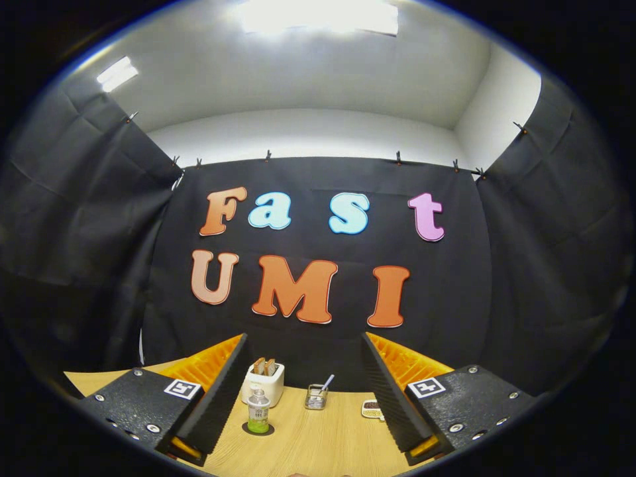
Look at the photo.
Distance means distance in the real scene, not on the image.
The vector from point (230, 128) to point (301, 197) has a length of 150 centimeters.
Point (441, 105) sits 147 centimeters from the camera.
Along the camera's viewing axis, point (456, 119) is 158 centimeters out.
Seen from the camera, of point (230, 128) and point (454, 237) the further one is point (230, 128).
